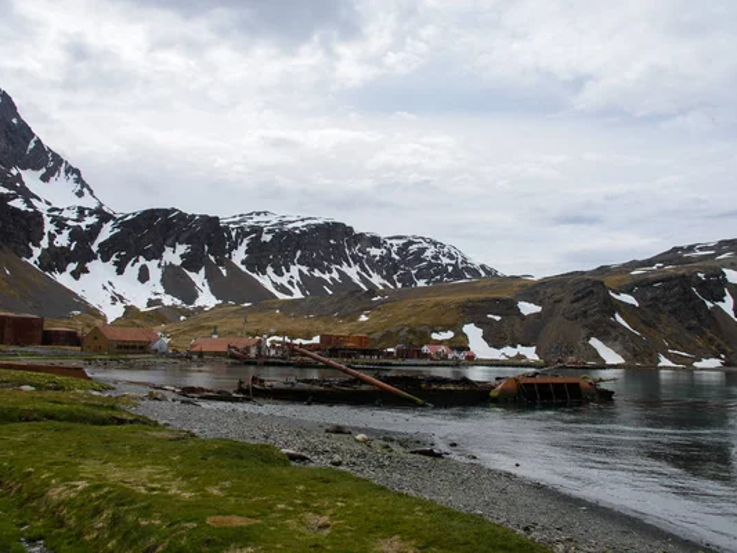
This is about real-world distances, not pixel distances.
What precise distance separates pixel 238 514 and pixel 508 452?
97.5 ft

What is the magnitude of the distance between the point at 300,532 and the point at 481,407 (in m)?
63.2

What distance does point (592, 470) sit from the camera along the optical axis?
113ft

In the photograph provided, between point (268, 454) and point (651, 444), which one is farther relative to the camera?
point (651, 444)

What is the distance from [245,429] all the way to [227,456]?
672 inches

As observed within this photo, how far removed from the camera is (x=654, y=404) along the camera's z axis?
76247mm

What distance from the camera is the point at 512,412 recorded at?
223ft

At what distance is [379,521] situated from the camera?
1425cm

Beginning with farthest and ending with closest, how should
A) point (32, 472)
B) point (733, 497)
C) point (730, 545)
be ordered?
point (733, 497) > point (730, 545) > point (32, 472)

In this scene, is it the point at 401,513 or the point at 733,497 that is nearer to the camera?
the point at 401,513

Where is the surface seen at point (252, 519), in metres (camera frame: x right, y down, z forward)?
(-2.60, 5.43, 13.59)

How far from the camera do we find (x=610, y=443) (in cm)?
4534

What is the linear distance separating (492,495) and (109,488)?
15900 mm

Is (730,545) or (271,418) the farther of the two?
(271,418)

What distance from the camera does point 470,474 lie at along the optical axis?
29.8m

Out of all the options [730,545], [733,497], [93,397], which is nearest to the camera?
[730,545]

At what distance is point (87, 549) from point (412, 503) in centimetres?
805

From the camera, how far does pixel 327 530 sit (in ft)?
44.7

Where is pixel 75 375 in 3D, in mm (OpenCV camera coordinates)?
(-30269, 10235, 62939)

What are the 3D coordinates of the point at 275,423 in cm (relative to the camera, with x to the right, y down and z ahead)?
(-672, 1070, 4407)

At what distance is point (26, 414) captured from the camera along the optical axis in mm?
27802

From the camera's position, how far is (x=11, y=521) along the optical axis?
13.9m

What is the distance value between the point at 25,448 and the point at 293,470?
8.83 m
